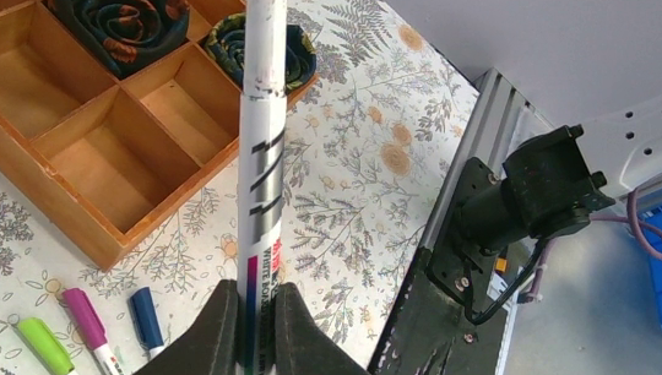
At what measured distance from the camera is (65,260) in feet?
1.09

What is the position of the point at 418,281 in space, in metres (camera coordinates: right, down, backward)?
(0.083, 0.091, -0.517)

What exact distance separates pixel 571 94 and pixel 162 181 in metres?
0.64

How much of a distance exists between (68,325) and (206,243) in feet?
0.40

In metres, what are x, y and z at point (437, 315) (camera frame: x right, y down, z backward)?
(0.099, 0.122, -0.510)

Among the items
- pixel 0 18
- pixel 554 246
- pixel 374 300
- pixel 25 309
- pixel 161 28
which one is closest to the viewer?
pixel 25 309

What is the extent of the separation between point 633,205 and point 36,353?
1.894 ft

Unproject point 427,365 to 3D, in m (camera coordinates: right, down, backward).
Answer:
(0.085, 0.159, -0.474)

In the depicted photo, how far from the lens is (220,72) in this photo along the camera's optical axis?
0.43 m

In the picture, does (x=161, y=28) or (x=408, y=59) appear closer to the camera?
(x=161, y=28)

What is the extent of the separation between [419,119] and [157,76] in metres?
0.34

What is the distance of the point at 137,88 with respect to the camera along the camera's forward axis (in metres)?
0.40

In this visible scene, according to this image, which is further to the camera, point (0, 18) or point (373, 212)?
point (373, 212)

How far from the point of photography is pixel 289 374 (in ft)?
0.26

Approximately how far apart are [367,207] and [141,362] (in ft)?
0.89

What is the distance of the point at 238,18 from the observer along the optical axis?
0.46 m

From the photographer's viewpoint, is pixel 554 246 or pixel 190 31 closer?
pixel 190 31

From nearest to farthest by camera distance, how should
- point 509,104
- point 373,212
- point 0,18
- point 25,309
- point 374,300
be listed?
point 25,309 < point 0,18 < point 374,300 < point 373,212 < point 509,104

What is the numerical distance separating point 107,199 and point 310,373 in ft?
1.07

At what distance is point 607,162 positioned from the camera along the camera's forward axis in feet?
1.55

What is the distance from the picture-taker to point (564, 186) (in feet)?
1.60

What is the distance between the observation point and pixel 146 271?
36.2 cm

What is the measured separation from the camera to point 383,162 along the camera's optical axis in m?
0.57
